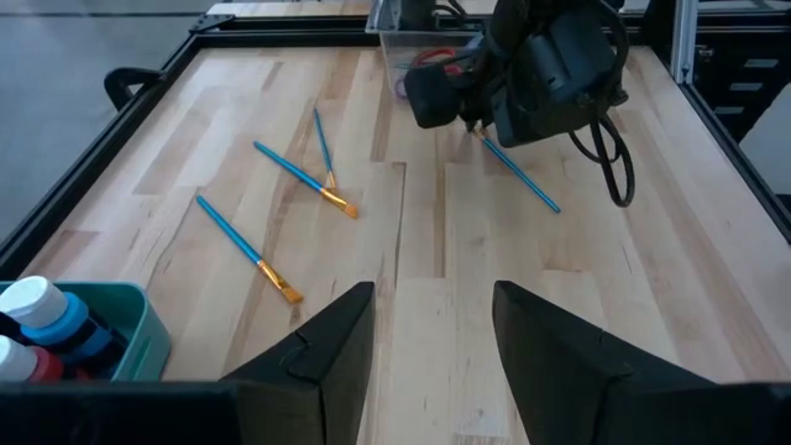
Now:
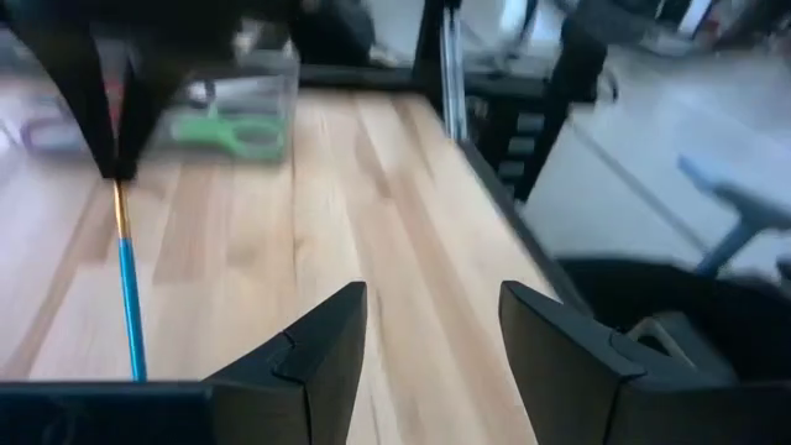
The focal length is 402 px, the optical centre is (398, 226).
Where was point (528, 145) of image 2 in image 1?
[754, 85]
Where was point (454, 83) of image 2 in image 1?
[685, 32]
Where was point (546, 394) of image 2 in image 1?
on the gripper
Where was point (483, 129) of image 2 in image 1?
[706, 71]
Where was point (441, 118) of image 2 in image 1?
[667, 63]
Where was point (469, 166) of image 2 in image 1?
[692, 106]
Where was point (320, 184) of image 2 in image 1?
hidden
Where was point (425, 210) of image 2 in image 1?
[653, 140]
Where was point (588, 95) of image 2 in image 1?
out of view
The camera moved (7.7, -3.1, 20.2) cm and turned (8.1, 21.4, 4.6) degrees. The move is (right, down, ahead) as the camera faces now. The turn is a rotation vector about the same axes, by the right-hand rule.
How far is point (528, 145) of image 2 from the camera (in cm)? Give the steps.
Same point in image 1: (754, 85)
Lens distortion: small
Corrected for the turn = (754, 85) rotated by (-8.1, -21.4, -4.6) degrees = (531, 151)
Shift in y = 151 - 145 = 6 px, too small to triangulate
Depth: about 63.4 cm
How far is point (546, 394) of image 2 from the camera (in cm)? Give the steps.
Same point in image 1: it moves with the camera, so can't triangulate
Depth: about 8.1 cm
